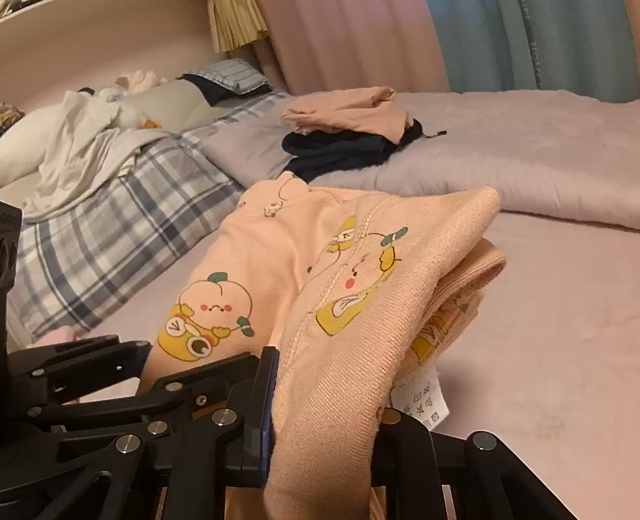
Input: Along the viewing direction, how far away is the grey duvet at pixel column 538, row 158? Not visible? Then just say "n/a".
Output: 0.421 m
